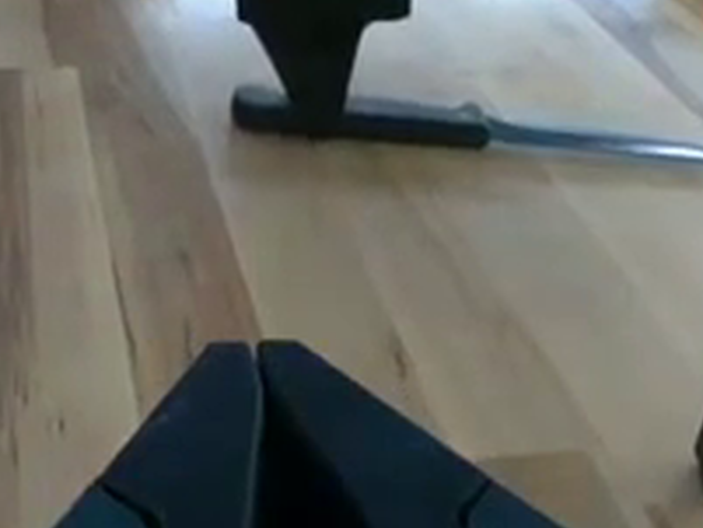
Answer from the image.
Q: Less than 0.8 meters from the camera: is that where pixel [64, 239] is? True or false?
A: True.
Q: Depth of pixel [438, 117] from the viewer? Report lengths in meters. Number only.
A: 0.479
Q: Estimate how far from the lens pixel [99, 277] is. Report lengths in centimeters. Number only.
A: 37.8
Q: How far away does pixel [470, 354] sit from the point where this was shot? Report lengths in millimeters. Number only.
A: 375
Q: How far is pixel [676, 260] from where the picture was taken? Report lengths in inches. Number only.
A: 17.1
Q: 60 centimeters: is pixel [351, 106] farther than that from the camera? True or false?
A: False.
